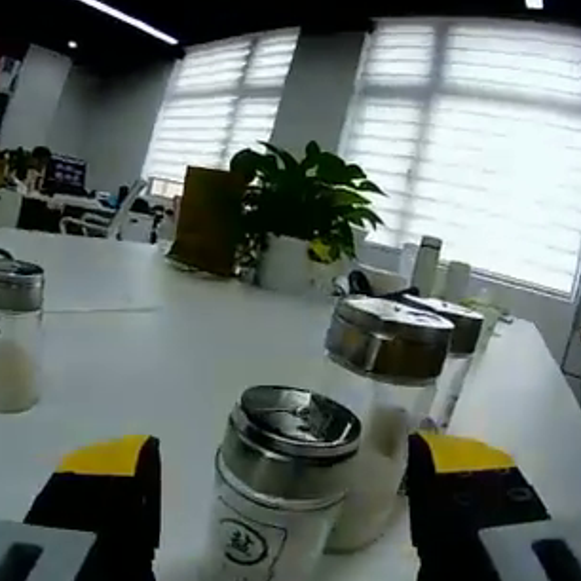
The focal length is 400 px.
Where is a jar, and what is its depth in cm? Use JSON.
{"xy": [289, 443], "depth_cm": 10.0}
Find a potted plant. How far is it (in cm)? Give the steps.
Location: (306, 206)
Edges: (242, 217), (378, 217)
Span in the image = 378 - 242 = 136 px
True span ≈ 32.1 cm
Depth = focal length · true span / span in the image = 400 · 32.1 / 136 = 94.4 cm
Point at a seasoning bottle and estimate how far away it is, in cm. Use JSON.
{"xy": [386, 348], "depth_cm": 14.5}
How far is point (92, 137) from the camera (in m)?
4.808
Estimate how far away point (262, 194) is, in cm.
91.7
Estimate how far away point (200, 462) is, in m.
0.211
